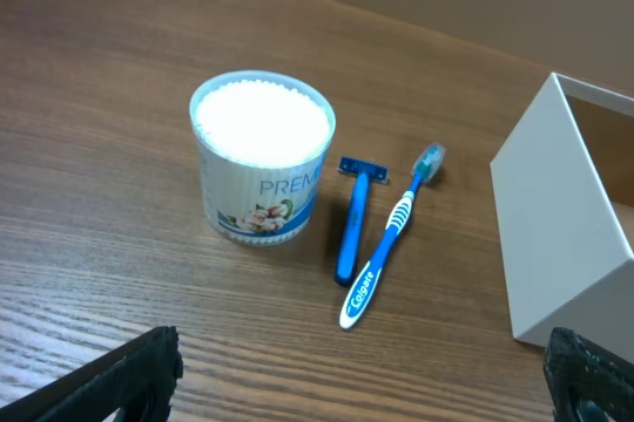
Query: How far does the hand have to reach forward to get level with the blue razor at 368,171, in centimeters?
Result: About 22.5 centimeters, forward only.
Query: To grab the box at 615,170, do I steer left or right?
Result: That's right.
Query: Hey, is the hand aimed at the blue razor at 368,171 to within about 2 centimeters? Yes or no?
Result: no
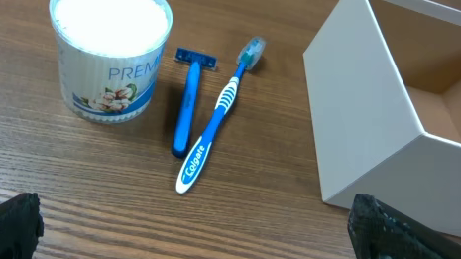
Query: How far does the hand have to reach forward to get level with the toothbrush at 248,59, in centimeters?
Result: About 23.2 centimeters, forward only.
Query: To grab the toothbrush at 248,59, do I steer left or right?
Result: That's right.
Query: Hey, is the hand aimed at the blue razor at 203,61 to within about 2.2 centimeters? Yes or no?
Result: no
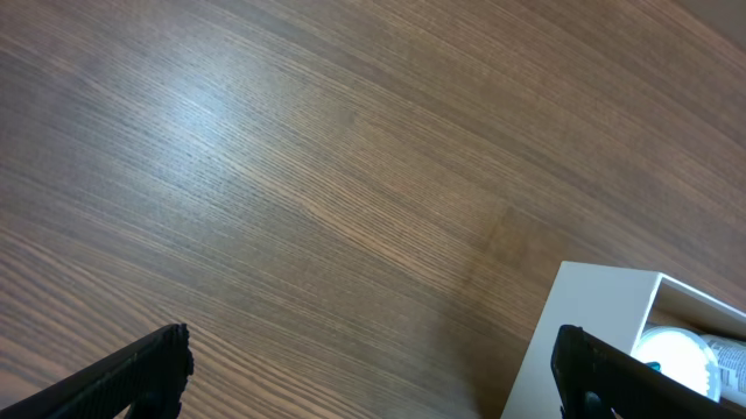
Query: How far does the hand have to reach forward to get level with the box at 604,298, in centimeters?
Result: About 15.8 centimeters, forward only.
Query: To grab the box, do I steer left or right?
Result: That's right.
